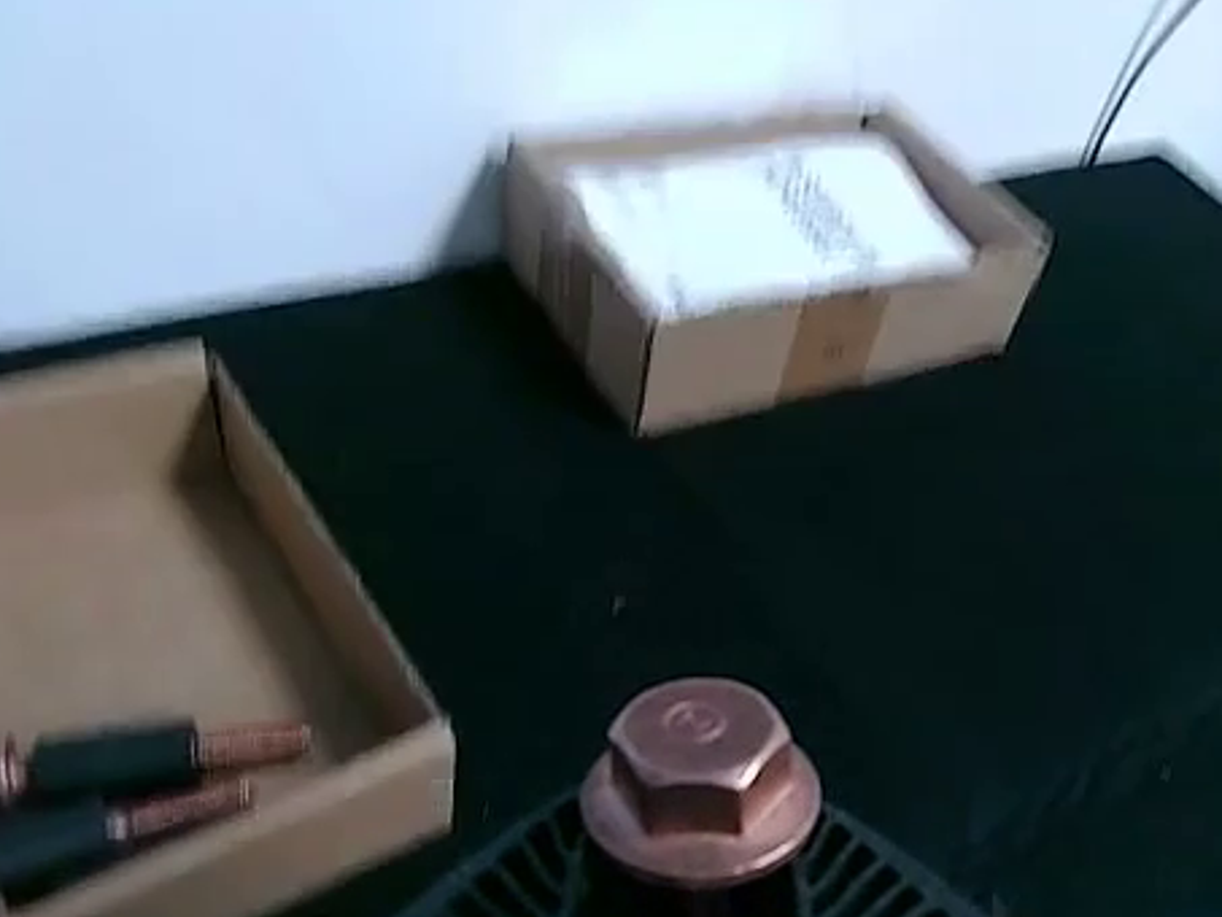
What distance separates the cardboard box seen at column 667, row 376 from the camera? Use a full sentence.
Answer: The estimated depth of the cardboard box seen at column 667, row 376 from the camera is 40 centimetres.
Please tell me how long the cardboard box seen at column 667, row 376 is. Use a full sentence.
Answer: At full length, the cardboard box seen at column 667, row 376 measures close to 20 centimetres.
